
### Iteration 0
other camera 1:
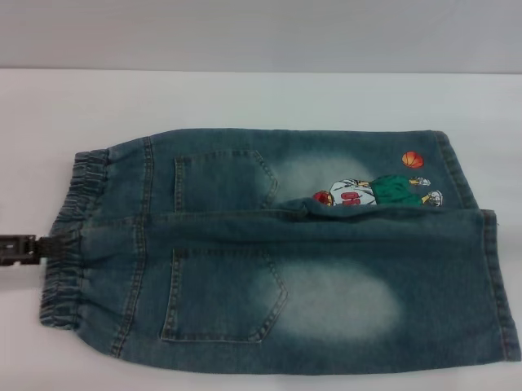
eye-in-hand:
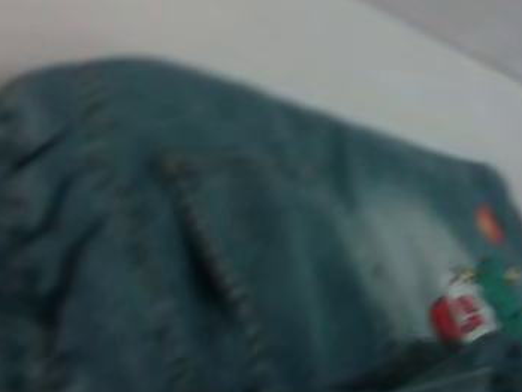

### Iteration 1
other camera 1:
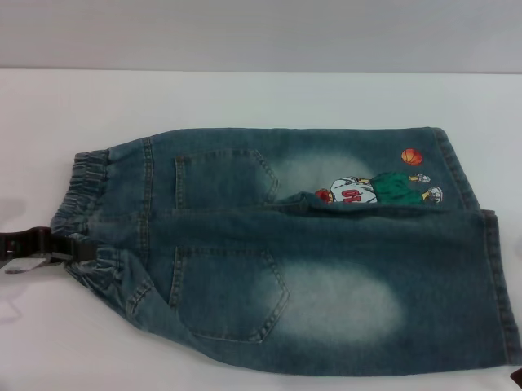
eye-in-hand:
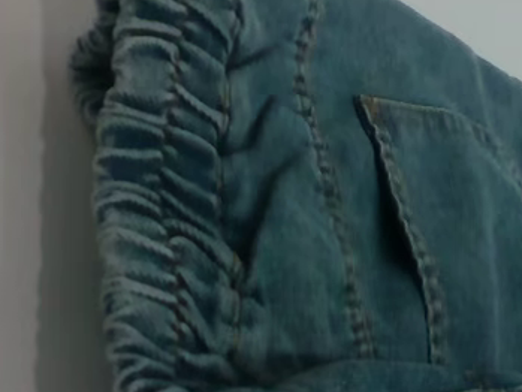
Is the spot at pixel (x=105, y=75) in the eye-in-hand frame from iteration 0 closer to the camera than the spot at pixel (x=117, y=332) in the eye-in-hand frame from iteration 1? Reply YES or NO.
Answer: NO.
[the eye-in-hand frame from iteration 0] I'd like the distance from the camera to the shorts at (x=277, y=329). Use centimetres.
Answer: Approximately 36.5 centimeters.
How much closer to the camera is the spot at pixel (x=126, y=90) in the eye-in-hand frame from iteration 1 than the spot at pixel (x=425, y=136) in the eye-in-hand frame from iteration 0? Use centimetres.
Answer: 41.5 centimeters.
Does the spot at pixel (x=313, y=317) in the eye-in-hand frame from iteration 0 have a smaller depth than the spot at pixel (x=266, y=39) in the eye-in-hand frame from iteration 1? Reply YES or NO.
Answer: NO.
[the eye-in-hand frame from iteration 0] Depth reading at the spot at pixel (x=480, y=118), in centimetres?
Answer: Approximately 75.6 centimeters.
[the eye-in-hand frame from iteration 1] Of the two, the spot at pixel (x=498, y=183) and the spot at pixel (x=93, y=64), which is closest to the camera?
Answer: The spot at pixel (x=93, y=64).
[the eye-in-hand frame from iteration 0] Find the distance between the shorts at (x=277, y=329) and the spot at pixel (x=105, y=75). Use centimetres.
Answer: Approximately 12.0 centimeters.
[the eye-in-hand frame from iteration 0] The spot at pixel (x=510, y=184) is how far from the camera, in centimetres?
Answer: Approximately 73.0 centimeters.
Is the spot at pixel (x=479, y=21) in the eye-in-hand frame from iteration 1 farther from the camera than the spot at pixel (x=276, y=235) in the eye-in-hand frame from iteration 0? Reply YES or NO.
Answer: YES.
